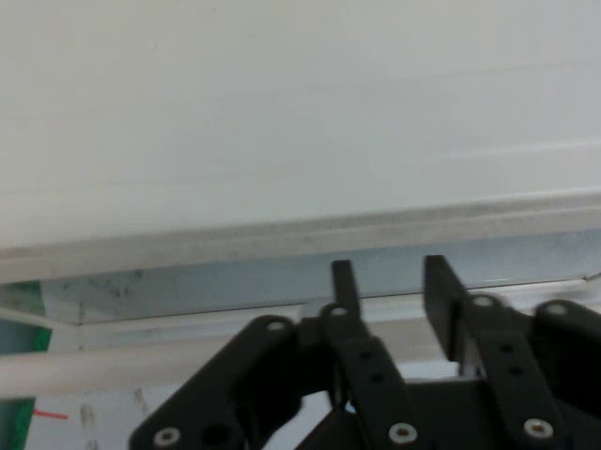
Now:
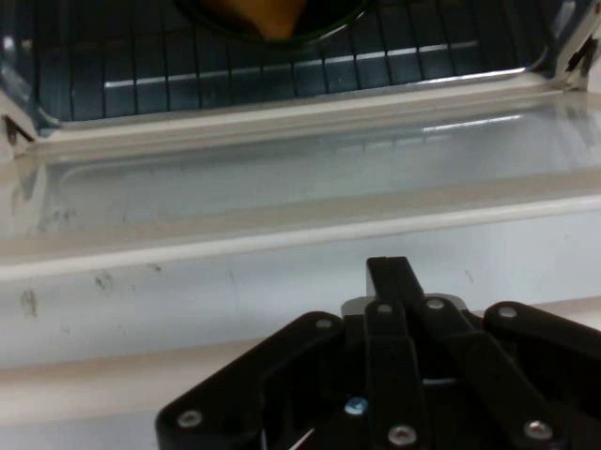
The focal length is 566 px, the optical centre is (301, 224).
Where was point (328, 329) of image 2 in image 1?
on the gripper
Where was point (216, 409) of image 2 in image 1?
on the gripper
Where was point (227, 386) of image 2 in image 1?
on the gripper
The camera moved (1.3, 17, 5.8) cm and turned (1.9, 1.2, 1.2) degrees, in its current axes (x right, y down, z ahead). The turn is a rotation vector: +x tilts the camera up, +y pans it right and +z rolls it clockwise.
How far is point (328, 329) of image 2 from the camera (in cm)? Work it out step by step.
Match in image 1: it moves with the camera, so can't triangulate
Depth ≈ 14.0 cm
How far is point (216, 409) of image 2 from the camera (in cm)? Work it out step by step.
Match in image 1: it moves with the camera, so can't triangulate
Depth ≈ 11.1 cm
